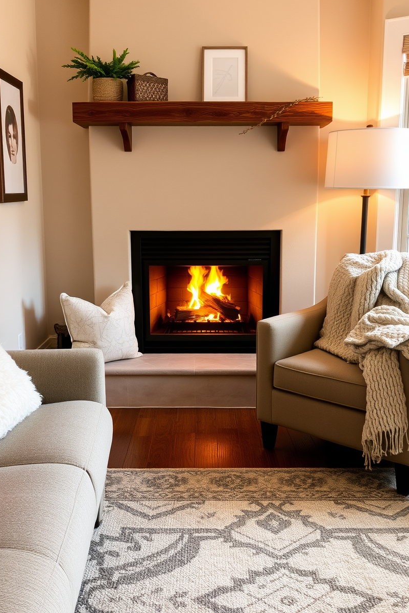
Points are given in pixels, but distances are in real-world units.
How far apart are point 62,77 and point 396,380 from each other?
2825 millimetres

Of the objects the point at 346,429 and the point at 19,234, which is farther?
the point at 19,234

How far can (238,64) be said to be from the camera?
130 inches

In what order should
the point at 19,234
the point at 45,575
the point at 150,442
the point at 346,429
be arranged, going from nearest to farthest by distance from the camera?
1. the point at 45,575
2. the point at 346,429
3. the point at 150,442
4. the point at 19,234

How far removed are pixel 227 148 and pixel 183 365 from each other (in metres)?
1.35

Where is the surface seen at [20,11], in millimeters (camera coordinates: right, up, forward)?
(-1085, 1743, 3247)

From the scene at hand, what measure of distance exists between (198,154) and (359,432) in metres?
1.97

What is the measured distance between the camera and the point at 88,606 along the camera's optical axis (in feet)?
5.29

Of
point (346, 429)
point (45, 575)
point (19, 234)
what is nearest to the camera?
point (45, 575)

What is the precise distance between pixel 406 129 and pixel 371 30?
3.03 feet

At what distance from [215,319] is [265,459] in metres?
1.41

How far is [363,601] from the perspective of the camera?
5.34 ft

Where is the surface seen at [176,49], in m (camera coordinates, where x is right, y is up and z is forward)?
(-0.17, 1.56, 3.32)

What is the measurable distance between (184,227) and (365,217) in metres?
1.11

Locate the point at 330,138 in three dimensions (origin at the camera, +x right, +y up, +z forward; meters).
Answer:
(0.73, 0.97, 3.17)

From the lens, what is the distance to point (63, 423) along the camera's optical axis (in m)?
1.75

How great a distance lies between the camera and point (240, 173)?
3.42m

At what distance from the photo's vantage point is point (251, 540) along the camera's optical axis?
192cm

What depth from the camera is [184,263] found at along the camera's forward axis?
3.57 metres

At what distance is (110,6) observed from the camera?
3.29m

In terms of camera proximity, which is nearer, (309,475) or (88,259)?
(309,475)

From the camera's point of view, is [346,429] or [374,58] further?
[374,58]

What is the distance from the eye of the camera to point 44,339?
12.5 ft
